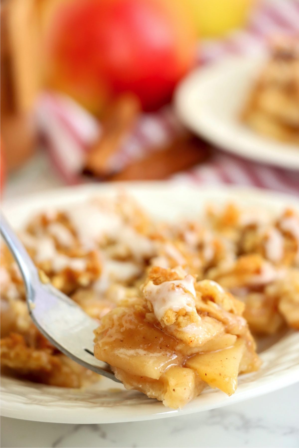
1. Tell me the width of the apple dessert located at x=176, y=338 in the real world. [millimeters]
50 mm wide.
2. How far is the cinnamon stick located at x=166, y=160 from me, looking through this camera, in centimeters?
Roughly 50.0 cm from the viewpoint.
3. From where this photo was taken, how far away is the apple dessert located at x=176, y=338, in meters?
0.271 m or so.
